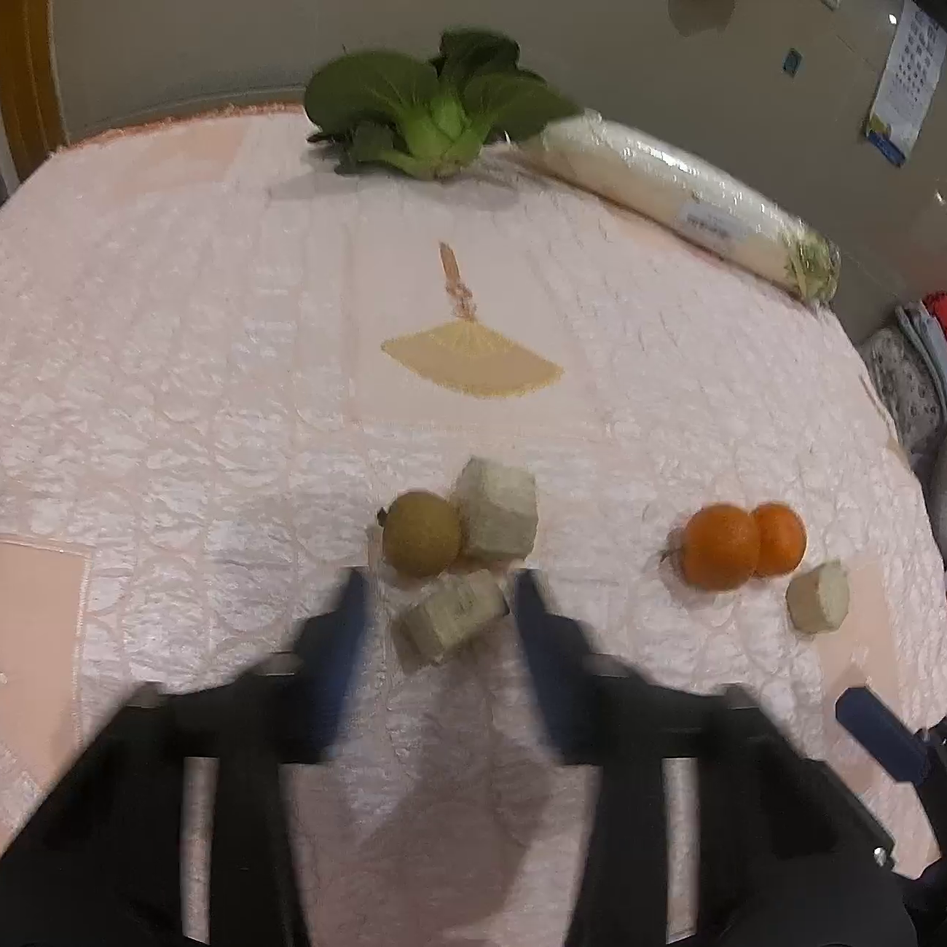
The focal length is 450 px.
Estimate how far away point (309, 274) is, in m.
0.192
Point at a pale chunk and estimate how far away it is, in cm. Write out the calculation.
Location: (452, 615)
Edge pixels: (435, 587), (473, 638)
Size in pixels = sqrt((473 - 435)**2 + (638 - 587)**2) = 64 px
Real size ~ 1.6 cm
Distance from the camera = focal length * real size / size in pixels = 450 * 1.6 / 64 = 11.2 cm
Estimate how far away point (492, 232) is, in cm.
23.5
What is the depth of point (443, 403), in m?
0.168
